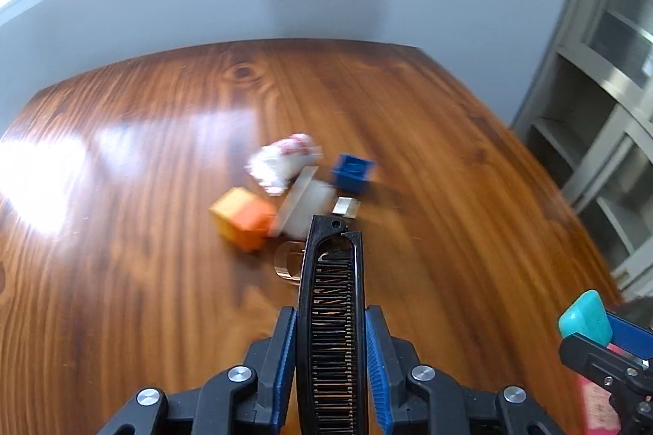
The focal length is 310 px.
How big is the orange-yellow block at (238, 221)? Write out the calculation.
True span ≈ 4.4 cm
Edges: (228, 240), (254, 195)
Span in pixels = √((254 - 228)² + (240 - 195)²) = 52 px
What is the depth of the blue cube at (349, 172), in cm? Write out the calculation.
True span ≈ 3.5 cm
Edges: (334, 168), (367, 178)
Span in pixels = √((367 - 334)² + (178 - 168)²) = 34 px
Depth = focal length × true span / span in pixels = 310 × 3.5 / 34 = 31.9 cm
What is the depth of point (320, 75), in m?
0.466
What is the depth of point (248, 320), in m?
0.219
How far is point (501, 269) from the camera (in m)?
0.274
